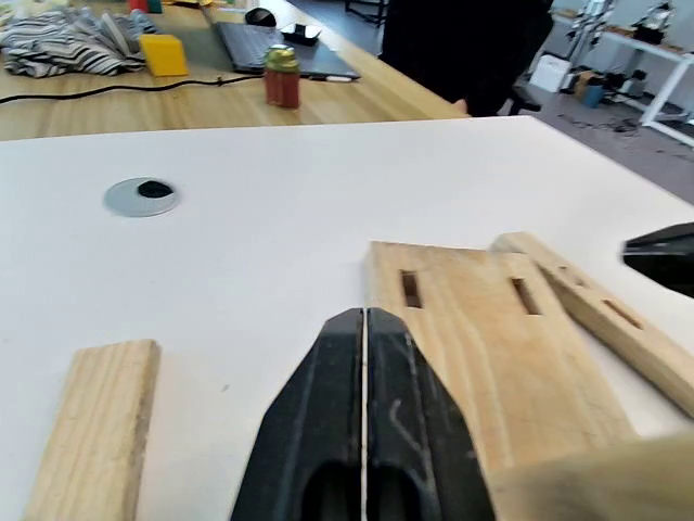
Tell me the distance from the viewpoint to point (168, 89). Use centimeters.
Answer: Roughly 47.1 cm from the viewpoint.
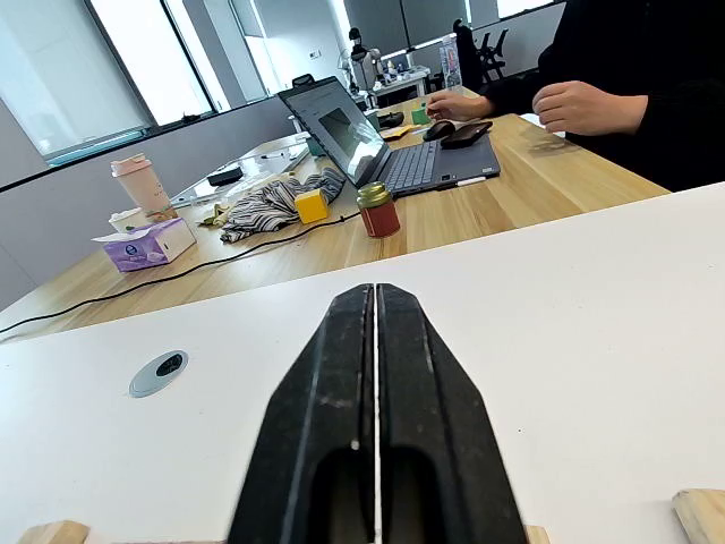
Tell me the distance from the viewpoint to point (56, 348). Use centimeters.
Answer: Roughly 50.9 cm from the viewpoint.
